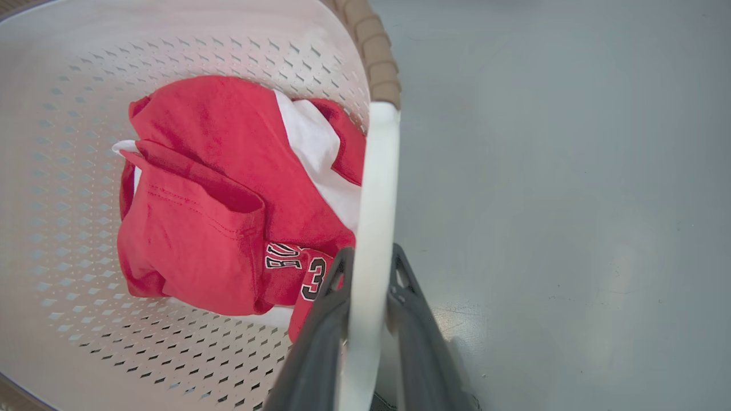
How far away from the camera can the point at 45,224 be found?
19.5 cm
